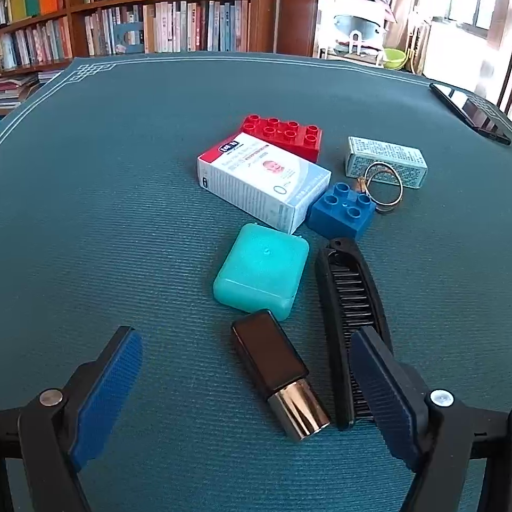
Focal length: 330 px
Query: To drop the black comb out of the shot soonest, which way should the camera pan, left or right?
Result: left
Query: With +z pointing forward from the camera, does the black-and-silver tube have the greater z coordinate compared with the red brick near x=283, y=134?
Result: no
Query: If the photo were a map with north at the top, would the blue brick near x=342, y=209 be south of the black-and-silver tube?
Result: no
